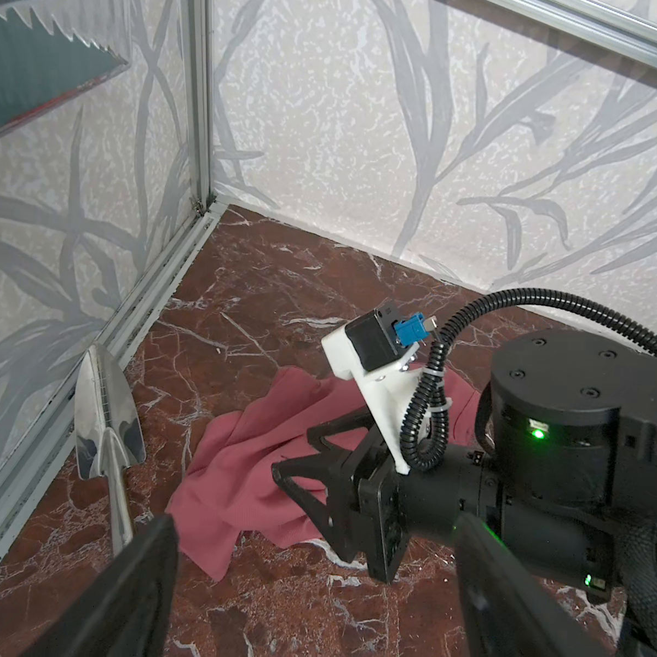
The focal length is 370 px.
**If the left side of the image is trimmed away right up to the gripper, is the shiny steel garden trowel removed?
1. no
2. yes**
2

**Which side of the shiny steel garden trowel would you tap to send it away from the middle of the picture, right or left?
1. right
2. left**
1

